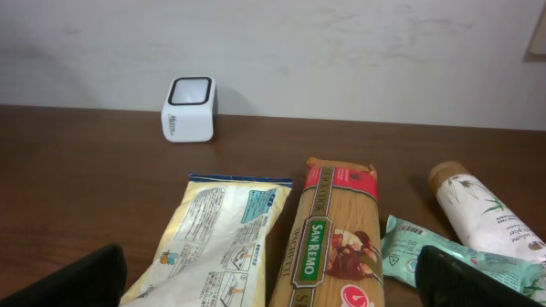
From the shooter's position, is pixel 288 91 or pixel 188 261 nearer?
pixel 188 261

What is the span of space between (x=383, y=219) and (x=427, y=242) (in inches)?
3.26

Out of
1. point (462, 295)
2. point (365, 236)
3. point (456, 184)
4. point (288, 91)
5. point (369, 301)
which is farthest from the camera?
point (288, 91)

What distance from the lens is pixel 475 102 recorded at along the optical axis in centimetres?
56.6

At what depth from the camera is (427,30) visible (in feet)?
1.70

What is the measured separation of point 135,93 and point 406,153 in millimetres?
587

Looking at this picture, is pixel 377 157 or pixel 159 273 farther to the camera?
pixel 377 157

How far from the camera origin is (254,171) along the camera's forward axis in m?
0.46

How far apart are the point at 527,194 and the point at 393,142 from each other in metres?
0.20

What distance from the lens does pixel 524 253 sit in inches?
10.84

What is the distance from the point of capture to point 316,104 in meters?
0.62

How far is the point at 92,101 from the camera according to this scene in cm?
70.5

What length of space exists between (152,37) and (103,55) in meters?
0.13

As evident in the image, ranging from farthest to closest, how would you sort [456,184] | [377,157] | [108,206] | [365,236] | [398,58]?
[398,58] → [377,157] → [108,206] → [456,184] → [365,236]

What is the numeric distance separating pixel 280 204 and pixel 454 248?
7.08 inches

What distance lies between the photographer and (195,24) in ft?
1.90

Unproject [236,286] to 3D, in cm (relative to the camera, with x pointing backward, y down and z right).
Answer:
(-22.9, 10.3, -2.9)

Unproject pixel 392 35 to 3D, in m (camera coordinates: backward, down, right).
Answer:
(-0.531, -0.213, 0.214)

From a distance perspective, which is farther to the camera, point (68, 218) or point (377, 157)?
point (377, 157)

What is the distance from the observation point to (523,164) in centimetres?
46.7

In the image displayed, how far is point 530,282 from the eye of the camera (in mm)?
253

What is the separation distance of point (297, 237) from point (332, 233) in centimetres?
3.3

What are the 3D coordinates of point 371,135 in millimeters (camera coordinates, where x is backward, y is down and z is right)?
(-560, -34, 185)
